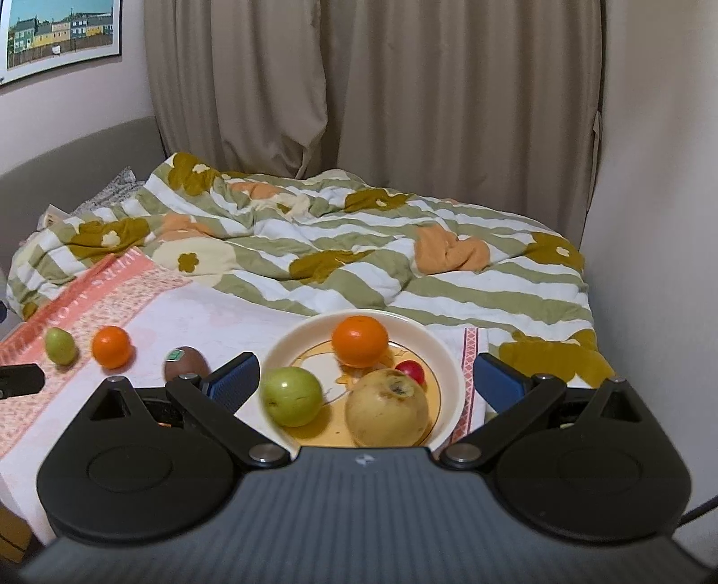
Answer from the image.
The estimated distance from the green apple @ 290,392 to the plate @ 305,347 is 4 in.
The small orange @ 360,339 has a width of 2 in.
The image puts the green apple @ 290,392 at a depth of 10 in.
